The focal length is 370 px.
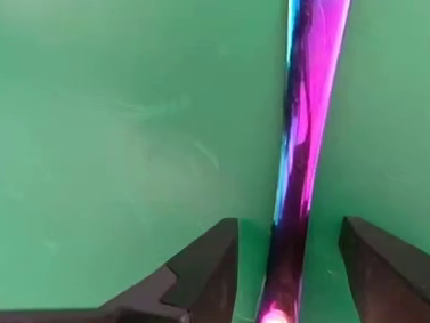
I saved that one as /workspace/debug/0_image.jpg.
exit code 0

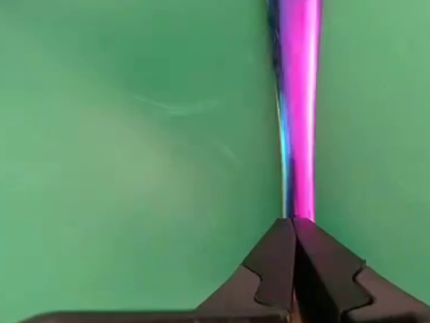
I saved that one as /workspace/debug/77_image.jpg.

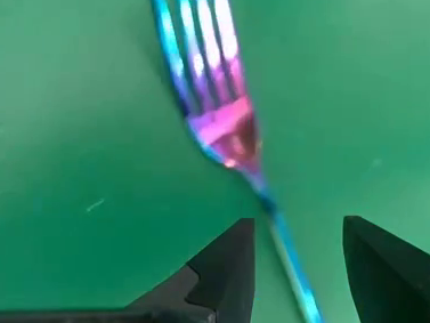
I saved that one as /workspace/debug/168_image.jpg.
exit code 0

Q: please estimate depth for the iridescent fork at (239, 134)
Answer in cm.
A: 14.1
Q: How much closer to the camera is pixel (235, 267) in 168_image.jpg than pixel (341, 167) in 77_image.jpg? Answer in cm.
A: 2.8
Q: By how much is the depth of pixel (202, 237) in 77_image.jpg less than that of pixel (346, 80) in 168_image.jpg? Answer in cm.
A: 4.4
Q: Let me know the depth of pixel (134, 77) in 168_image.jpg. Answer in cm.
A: 12.8
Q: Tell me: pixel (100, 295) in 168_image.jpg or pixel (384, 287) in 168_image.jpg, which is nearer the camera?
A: pixel (384, 287) in 168_image.jpg
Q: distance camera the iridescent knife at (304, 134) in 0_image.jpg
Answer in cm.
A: 9.9
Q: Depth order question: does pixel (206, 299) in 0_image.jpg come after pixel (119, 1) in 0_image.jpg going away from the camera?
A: no
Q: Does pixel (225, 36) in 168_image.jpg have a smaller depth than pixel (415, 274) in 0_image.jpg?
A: no
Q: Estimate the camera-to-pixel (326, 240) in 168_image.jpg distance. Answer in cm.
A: 15.7
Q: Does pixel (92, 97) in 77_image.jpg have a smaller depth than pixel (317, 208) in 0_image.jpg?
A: no
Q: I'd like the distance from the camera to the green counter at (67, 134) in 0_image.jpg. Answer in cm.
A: 11.5
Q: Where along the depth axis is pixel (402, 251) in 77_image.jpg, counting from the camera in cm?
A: 10.2
